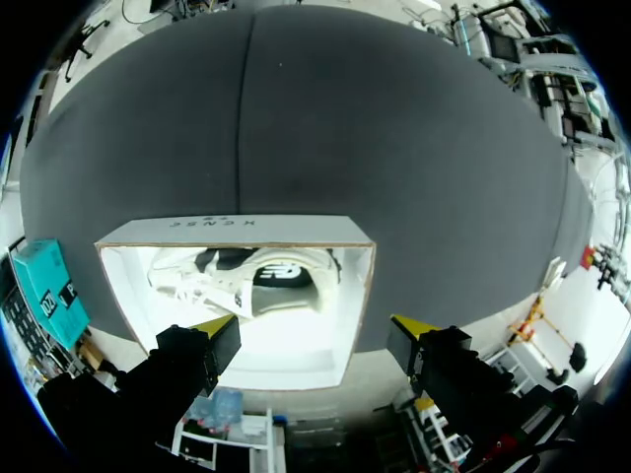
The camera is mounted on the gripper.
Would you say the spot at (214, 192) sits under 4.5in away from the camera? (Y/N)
N
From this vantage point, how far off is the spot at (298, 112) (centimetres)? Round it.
about 24cm
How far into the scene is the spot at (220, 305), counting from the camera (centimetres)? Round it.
about 22cm
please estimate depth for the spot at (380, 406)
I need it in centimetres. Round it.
about 226cm
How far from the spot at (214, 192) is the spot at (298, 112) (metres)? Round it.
about 0.16m
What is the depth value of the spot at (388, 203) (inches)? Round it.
about 12in
